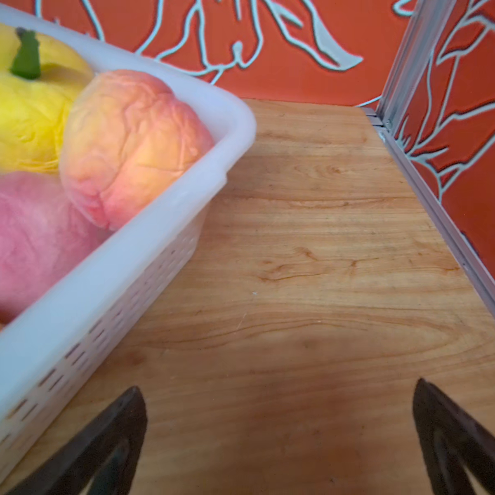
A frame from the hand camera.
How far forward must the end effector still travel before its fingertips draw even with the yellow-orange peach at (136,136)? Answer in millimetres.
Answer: 66 millimetres.
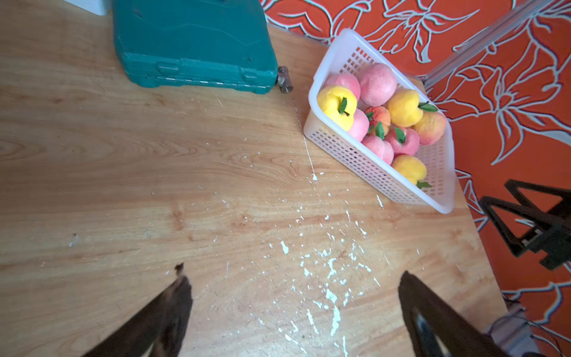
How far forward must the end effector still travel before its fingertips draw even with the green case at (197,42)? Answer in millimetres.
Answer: 301 millimetres.
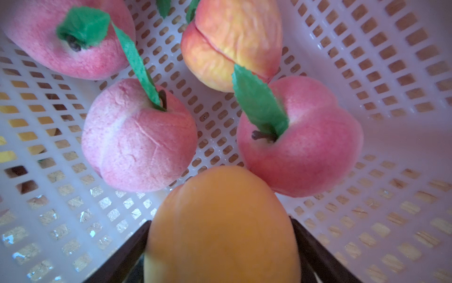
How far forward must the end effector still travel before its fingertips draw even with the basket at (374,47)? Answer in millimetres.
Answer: 63 millimetres.
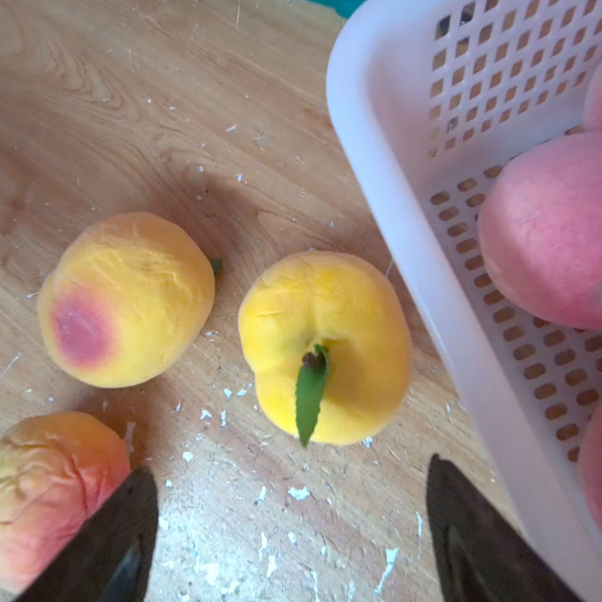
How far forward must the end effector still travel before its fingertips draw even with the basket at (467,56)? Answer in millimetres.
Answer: 121 millimetres.
